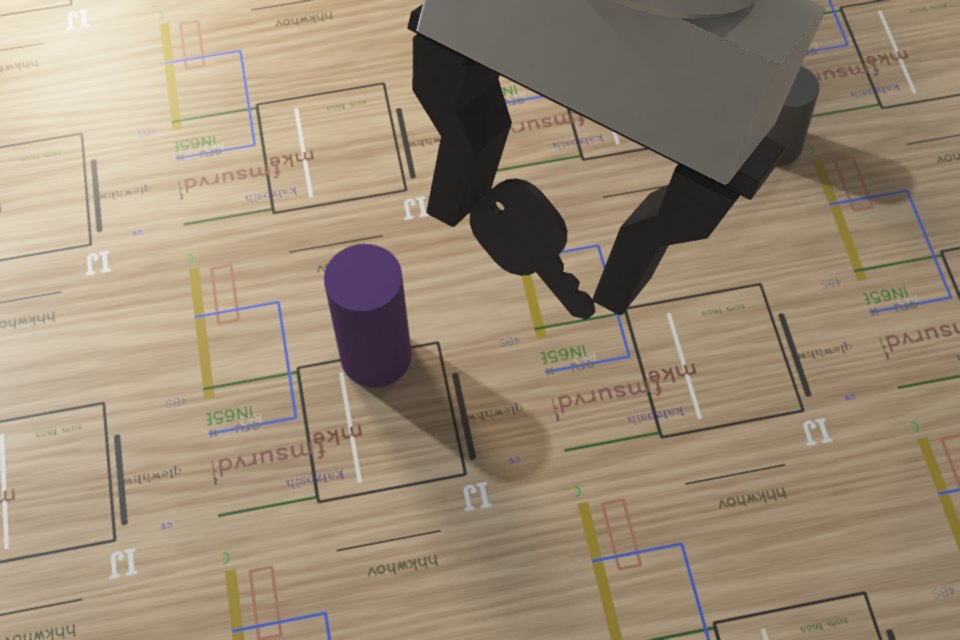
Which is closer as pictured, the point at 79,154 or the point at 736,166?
the point at 736,166

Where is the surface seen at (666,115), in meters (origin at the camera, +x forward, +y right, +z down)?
(0.357, 0.044, -0.049)

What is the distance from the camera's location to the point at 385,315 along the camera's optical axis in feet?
2.318

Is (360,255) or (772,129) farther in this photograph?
(772,129)

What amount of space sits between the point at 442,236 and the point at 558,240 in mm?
400

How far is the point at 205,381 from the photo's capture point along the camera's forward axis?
2.520ft

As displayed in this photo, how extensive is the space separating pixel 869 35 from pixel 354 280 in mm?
362

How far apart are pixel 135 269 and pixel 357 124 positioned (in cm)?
14.9

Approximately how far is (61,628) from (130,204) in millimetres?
239

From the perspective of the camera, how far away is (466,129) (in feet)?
1.300

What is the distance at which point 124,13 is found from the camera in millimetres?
890

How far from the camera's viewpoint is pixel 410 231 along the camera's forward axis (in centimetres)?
81.1

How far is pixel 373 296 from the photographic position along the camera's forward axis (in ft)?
2.297

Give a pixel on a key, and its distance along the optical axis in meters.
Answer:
[528,239], 0.417 meters

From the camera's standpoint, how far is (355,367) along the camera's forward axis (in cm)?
75.0

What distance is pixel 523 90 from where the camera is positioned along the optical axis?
85.7 centimetres

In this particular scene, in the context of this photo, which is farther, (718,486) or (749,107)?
(718,486)

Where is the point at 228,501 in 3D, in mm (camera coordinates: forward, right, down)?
(735, -123, 89)
